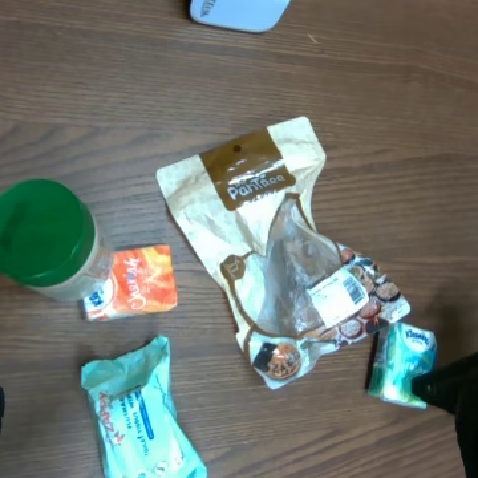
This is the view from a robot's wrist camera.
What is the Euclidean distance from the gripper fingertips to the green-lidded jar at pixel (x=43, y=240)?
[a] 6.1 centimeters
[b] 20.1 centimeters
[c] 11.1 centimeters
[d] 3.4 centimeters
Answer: [b] 20.1 centimeters
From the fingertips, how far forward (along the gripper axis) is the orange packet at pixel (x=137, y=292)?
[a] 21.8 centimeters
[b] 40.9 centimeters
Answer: [a] 21.8 centimeters
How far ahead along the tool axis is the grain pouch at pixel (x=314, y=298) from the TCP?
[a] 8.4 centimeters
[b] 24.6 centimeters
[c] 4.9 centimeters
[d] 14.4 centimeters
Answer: [b] 24.6 centimeters
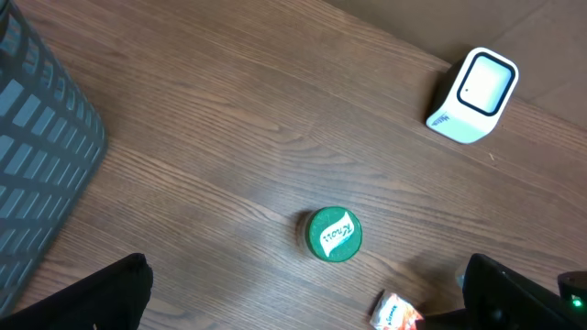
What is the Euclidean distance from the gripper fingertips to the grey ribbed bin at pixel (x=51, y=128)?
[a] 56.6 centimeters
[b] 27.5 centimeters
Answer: [b] 27.5 centimeters
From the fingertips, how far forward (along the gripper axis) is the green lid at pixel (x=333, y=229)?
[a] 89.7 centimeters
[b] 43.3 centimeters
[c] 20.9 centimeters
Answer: [c] 20.9 centimeters
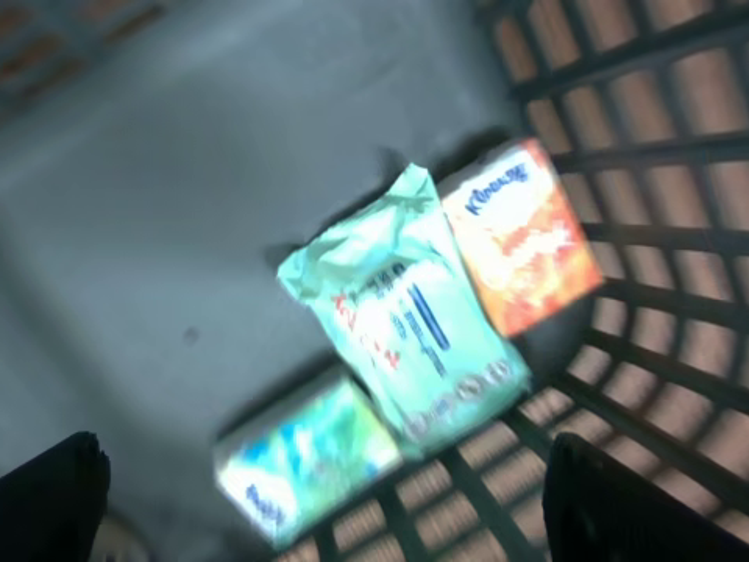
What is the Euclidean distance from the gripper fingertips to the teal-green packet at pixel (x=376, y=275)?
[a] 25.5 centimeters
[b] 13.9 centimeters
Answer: [b] 13.9 centimeters
